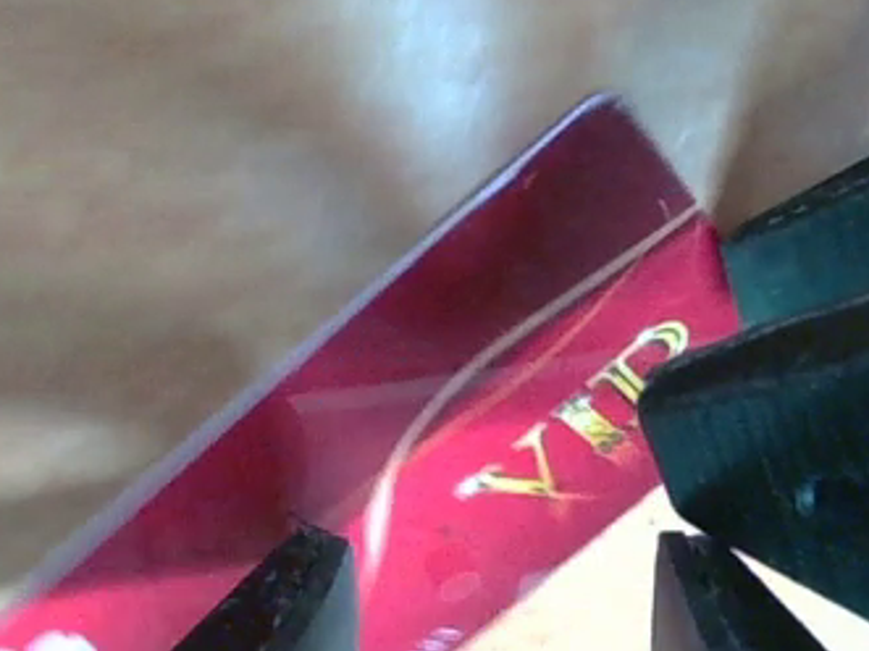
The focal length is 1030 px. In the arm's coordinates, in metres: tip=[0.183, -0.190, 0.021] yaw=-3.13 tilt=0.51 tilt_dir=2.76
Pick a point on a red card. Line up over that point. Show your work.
Red card: at (450, 426)
Where the gripper would land: (440, 474)
Gap right in the image ≈ 0.001 m
Gap up in the image ≈ 0.007 m
Image right, in the arm's axes = (cos(yaw), sin(yaw)) = (cos(-3.13), sin(-3.13)) = (-1.000, -0.012)
Image up, in the arm's axes = (-sin(yaw), cos(yaw)) = (0.012, -1.000)
Move = gap right * image right + gap up * image up = 0.001 * (-1.000, -0.012) + 0.007 * (0.012, -1.000) = (-0.001, -0.007) m
Goal = tip + move = (0.183, -0.190) + (-0.001, -0.007) = (0.182, -0.197) m
Distance to move = sqrt((-0.001)^2 + (-0.007)^2) = 0.007 m
Already lined up (within 0.02 m)? 0.007 < 0.02, so yes
